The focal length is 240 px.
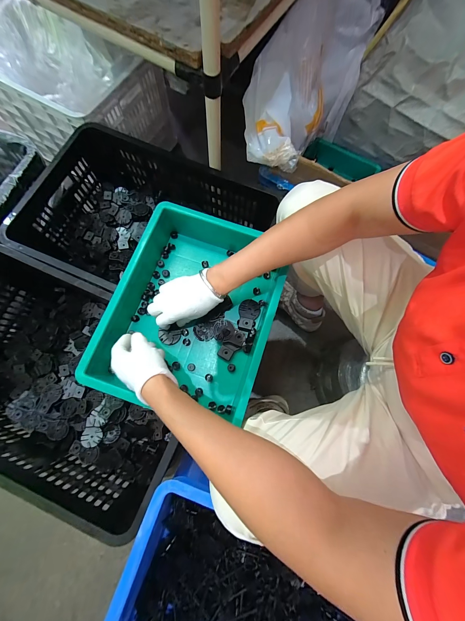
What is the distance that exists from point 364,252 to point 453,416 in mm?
254

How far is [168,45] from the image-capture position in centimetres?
38.0

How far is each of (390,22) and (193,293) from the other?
2.776 feet

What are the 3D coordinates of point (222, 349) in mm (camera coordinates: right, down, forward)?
(-18, 72, 449)

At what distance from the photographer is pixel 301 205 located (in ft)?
1.315

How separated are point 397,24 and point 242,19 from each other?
50.9cm

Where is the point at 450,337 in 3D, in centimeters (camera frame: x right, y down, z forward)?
(20.6, 2.5, 22.8)

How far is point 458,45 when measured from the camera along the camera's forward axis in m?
0.585

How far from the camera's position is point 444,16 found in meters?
0.573

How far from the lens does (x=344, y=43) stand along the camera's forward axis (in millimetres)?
619

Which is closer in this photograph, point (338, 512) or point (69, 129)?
point (338, 512)

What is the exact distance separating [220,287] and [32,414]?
0.516m

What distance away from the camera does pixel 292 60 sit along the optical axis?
56.9cm

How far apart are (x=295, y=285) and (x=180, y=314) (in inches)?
12.53

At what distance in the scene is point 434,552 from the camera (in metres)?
0.159

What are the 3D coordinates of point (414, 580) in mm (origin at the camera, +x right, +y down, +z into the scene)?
(117, 174, 155)

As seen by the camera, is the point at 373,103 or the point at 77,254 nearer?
the point at 77,254

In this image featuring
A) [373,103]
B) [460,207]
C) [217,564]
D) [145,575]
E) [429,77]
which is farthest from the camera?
[373,103]

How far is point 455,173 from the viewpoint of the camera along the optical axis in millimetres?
224

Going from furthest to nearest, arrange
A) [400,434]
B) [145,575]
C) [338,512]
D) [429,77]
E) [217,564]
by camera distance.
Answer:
1. [429,77]
2. [145,575]
3. [217,564]
4. [400,434]
5. [338,512]

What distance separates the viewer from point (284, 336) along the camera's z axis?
77.4cm

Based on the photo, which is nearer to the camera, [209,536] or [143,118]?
[209,536]

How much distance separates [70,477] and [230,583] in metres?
0.381
